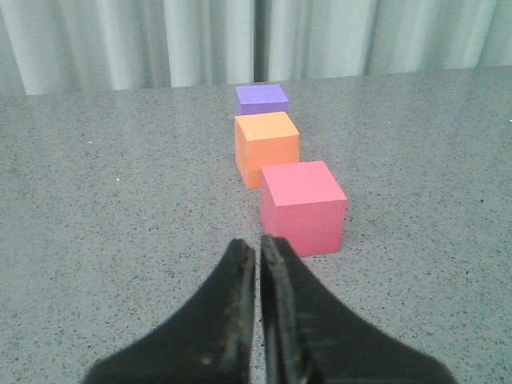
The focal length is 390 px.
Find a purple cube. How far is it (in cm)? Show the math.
Pixel: (267, 98)
Opposite edges: (236, 101), (286, 97)
Apparent span = √((286 − 236)² + (101 − 97)²) = 50 px
Real span ≈ 6.3 cm
Distance = focal length × real span ÷ apparent span = 390 × 6.3 ÷ 50 = 49.1 cm
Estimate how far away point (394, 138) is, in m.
0.527
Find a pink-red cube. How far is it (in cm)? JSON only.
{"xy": [302, 206], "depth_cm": 31.1}
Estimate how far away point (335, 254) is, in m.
0.348
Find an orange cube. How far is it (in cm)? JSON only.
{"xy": [266, 136], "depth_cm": 40.0}
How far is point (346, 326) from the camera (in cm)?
7.1
